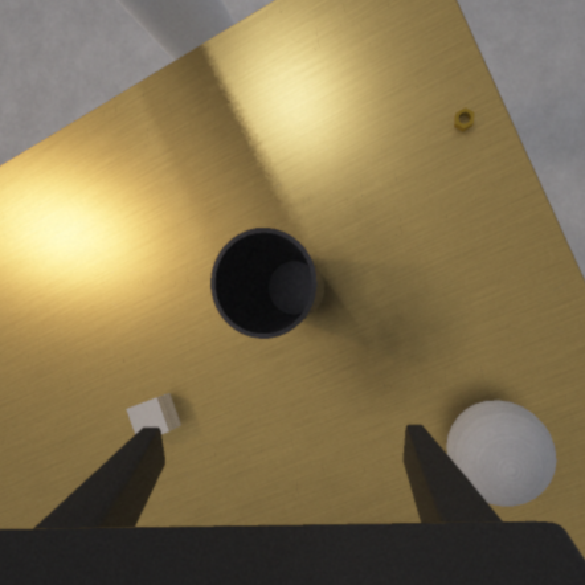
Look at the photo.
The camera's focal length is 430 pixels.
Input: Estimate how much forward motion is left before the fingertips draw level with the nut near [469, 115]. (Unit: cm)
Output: About 21.9 centimeters
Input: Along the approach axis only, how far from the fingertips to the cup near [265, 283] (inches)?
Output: About 8.0 inches
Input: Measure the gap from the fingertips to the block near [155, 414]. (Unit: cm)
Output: About 24.0 centimeters
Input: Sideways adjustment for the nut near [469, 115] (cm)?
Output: Right: 12.2 centimeters
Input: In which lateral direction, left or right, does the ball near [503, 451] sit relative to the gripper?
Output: Right
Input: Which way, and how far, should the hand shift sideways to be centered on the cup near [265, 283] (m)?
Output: Left: 0.029 meters
